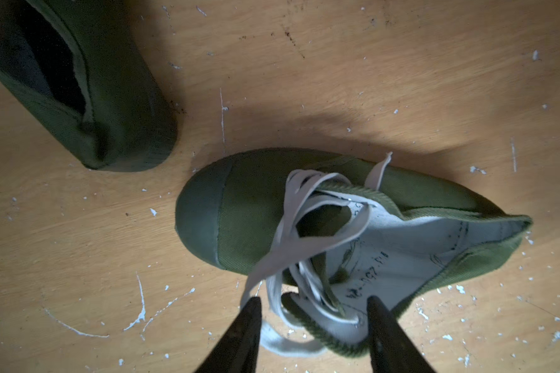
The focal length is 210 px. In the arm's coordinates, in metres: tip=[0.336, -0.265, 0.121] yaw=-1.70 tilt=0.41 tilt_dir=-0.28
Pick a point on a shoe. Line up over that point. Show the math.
Shoe: at (341, 204)
Where the gripper would land: (300, 233)
Offset right in the picture ≈ 0.023 m
Offset up in the picture ≈ 0.037 m
Picture right, in the arm's axes = (cos(yaw), sin(yaw)) = (cos(-1.70), sin(-1.70)) = (-0.129, -0.992)
Picture up, in the arm's axes = (-sin(yaw), cos(yaw)) = (0.992, -0.129)
Move = offset right × picture right + offset up × picture up = 0.023 × (-0.129, -0.992) + 0.037 × (0.992, -0.129) = (0.034, -0.028) m
New position = tip + move = (0.336, -0.265) + (0.034, -0.028) = (0.370, -0.293) m
Length of the move = √(0.034² + (-0.028)²) = 0.044 m
Lined up already (within 0.02 m)? 0.044 ≥ 0.02, so no
